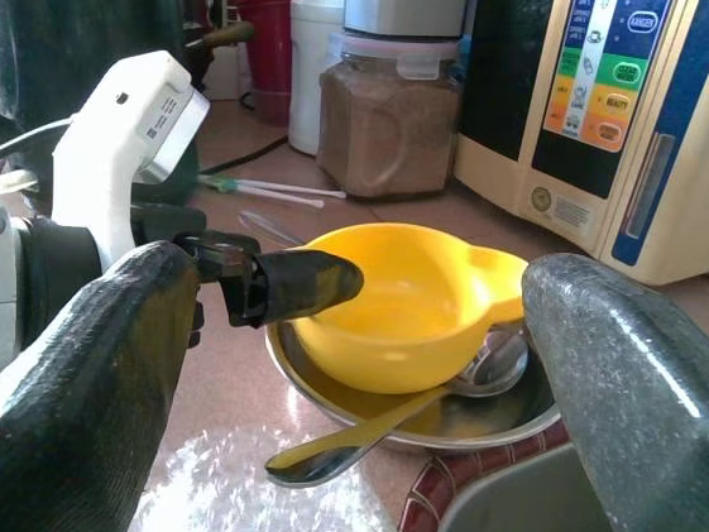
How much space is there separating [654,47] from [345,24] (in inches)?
10.69

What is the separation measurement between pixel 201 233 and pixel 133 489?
0.15 m

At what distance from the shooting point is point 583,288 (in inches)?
3.21

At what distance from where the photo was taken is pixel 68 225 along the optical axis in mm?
187

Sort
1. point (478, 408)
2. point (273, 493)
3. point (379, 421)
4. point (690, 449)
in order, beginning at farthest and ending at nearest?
point (478, 408), point (379, 421), point (273, 493), point (690, 449)

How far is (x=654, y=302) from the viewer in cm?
7.4

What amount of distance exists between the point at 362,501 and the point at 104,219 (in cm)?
13.7

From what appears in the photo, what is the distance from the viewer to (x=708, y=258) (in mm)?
360

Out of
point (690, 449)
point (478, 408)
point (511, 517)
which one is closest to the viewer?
point (690, 449)

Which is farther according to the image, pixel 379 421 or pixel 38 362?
pixel 379 421

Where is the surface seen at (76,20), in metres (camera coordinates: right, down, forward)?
(-0.198, -0.175, 0.347)

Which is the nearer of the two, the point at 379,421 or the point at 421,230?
the point at 379,421

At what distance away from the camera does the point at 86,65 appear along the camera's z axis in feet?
1.18

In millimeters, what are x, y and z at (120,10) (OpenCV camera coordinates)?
(-171, -187, 356)

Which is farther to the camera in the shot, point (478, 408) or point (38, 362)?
point (478, 408)

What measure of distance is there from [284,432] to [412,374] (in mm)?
68

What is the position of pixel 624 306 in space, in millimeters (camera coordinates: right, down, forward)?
(38, 6, 73)

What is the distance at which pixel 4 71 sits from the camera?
352mm

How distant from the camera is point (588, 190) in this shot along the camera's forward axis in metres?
0.36

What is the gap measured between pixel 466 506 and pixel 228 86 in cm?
70.5

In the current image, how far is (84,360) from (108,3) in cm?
38.0

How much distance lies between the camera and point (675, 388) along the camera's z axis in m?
0.06

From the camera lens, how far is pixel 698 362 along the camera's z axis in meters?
0.06
